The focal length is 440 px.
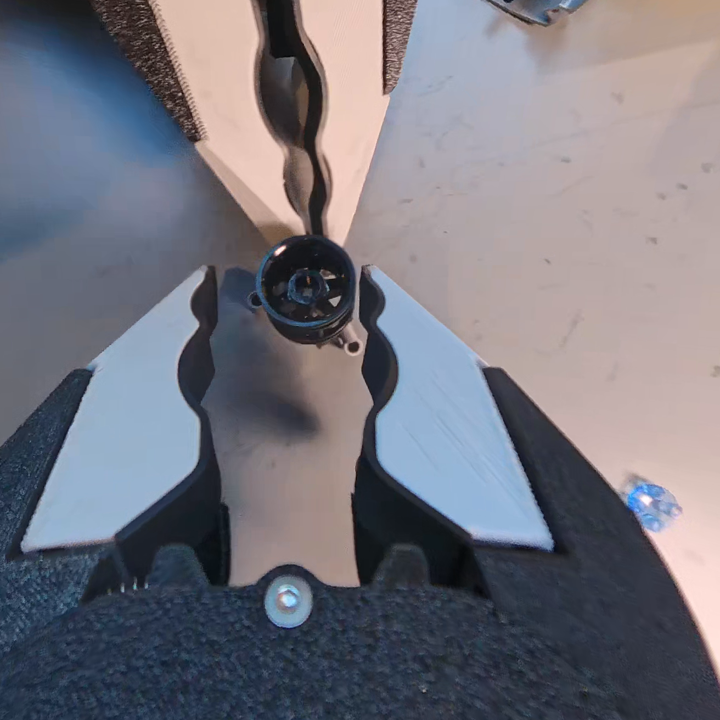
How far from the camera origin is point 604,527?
7.3cm

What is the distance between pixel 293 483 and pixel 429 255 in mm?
104

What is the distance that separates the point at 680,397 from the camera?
0.624ft

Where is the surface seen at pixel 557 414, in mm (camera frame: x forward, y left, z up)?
(184, -72, -19)

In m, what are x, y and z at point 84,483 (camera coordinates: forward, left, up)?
(0.065, 0.043, -0.019)

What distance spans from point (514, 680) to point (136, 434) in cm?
6.1

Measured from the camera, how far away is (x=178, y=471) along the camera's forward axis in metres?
0.069

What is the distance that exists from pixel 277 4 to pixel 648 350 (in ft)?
0.604

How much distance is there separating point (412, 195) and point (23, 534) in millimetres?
170

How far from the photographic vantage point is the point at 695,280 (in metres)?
0.195

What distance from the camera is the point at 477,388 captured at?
0.305ft

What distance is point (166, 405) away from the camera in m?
0.080

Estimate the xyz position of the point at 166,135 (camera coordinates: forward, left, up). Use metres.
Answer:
(0.171, 0.084, 0.097)

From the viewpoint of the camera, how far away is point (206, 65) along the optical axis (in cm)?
10.6

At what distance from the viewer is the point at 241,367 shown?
0.556 feet

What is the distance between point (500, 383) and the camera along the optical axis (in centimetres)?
9.5

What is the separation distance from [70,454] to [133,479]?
13 mm
